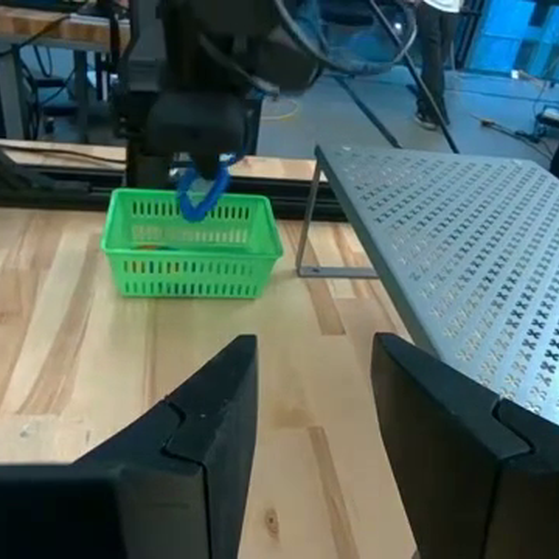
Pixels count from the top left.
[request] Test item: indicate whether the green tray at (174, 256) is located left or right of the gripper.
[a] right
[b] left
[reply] [b] left
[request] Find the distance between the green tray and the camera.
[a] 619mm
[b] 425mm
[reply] [b] 425mm
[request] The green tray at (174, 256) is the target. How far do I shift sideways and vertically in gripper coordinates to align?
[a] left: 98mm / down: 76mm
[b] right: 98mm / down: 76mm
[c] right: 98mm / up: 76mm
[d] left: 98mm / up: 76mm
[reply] [a] left: 98mm / down: 76mm
